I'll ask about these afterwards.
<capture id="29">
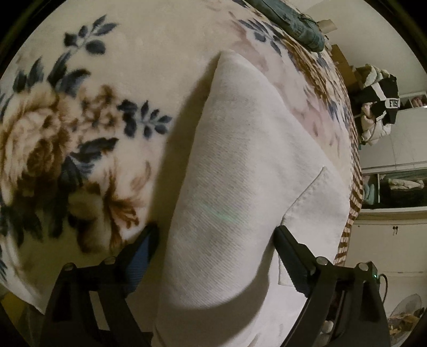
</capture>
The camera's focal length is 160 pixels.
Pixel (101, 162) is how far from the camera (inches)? Roughly 3.1 inches.
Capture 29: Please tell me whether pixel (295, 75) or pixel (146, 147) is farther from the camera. The farther one is pixel (295, 75).
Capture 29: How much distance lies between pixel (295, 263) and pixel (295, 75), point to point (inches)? It's about 8.0 inches.
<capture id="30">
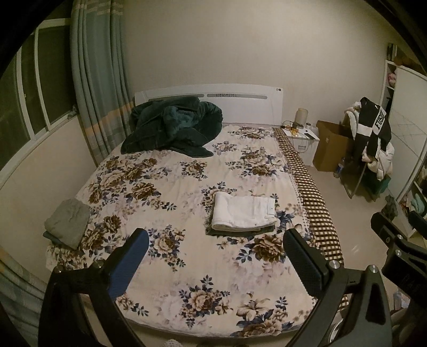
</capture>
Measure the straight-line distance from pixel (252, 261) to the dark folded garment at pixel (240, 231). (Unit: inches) Just about 7.0 inches.
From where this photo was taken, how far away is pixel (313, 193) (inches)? The depth is 42.2 inches.
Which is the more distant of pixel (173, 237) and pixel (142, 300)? Pixel (173, 237) is the more distant one.
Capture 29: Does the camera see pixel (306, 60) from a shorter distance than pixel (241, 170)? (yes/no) No.
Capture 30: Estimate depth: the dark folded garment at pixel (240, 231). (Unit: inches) Depth: 33.1 inches.
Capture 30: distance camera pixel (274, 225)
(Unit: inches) I'd estimate 35.5 inches.
